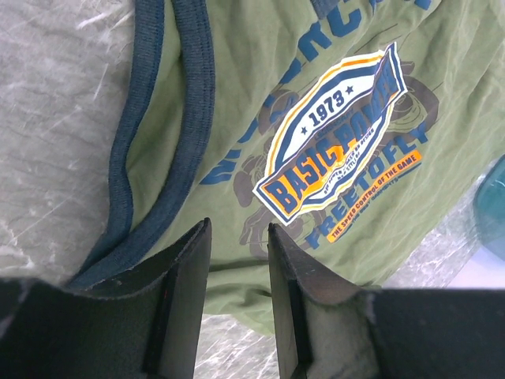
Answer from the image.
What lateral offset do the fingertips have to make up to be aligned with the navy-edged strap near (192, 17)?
Left 2.5 cm
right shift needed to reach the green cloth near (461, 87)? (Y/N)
Y
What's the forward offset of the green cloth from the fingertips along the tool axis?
23.1 cm
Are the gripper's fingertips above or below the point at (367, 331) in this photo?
Above
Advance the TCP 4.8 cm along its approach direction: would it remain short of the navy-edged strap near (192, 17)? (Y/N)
Y
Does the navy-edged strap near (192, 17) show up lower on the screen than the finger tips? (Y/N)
N
